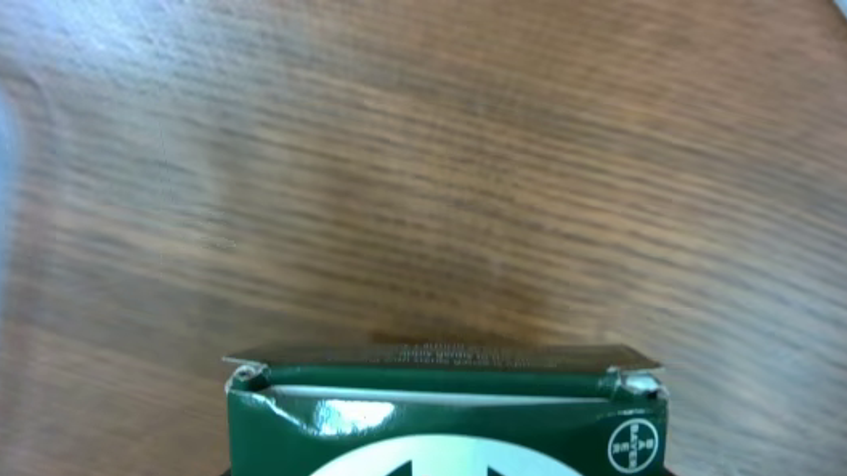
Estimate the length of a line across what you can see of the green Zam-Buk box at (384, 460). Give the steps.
True size ≈ 5.9 cm
Edge pixels: (233, 460), (663, 460)
Apparent size = 663 - 233 = 430 px
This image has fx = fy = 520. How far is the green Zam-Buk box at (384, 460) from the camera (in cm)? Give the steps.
Depth = focal length × true size / apparent size = 520 × 5.9 / 430 = 7.1 cm
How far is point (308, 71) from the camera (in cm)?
10.7
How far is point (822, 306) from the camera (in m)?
0.11
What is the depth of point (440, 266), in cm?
11.3
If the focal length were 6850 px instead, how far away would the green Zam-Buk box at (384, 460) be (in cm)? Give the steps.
Depth = focal length × true size / apparent size = 6850 × 5.9 / 430 = 94.0 cm
